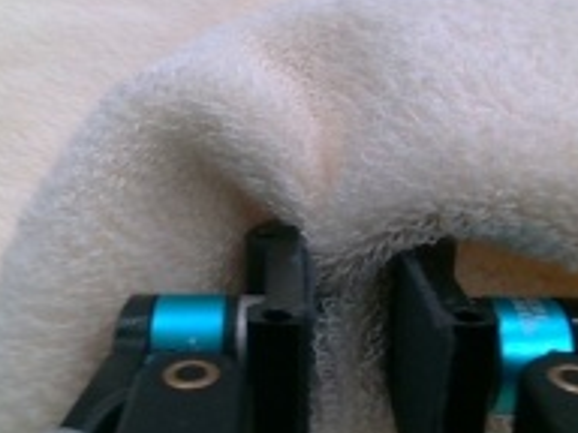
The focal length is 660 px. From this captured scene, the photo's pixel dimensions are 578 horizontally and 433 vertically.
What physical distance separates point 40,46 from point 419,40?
12.6 centimetres

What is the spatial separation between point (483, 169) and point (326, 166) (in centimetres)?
2.4

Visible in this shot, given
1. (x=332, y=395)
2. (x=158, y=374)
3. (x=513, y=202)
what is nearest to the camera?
(x=158, y=374)

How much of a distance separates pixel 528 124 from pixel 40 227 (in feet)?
0.26

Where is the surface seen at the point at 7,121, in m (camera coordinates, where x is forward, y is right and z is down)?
(0.178, -0.077, -0.026)

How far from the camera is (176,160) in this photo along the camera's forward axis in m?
0.11

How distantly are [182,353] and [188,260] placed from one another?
4.1 centimetres

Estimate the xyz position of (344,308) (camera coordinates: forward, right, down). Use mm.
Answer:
(108, 9, 15)

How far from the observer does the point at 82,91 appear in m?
0.19

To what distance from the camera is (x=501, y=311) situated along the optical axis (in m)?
0.08

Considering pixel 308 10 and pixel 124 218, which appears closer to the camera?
pixel 124 218

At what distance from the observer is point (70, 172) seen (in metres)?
0.11

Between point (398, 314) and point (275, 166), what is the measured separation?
2.9cm

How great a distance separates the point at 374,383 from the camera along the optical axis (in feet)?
0.38

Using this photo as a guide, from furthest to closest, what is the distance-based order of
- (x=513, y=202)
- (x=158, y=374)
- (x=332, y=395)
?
(x=332, y=395)
(x=513, y=202)
(x=158, y=374)

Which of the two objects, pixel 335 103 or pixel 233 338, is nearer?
pixel 233 338

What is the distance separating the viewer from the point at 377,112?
0.345ft

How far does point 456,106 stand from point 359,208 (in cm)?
2.2

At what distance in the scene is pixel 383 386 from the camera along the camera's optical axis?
11.3cm

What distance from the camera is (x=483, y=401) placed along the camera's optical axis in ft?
0.26

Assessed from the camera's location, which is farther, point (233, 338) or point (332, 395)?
point (332, 395)

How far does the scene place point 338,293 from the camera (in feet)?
0.35

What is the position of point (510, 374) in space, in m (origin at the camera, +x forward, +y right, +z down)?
(0.077, 0.026, 0.019)
